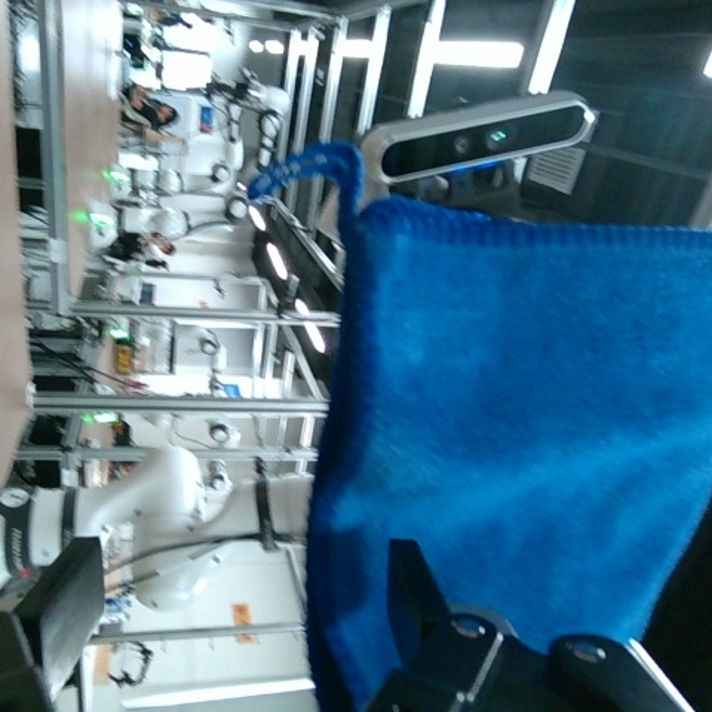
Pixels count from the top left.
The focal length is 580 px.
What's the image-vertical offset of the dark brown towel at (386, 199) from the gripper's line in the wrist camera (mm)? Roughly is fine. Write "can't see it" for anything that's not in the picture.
can't see it
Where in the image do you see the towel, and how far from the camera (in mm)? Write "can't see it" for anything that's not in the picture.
(515, 414), 160 mm
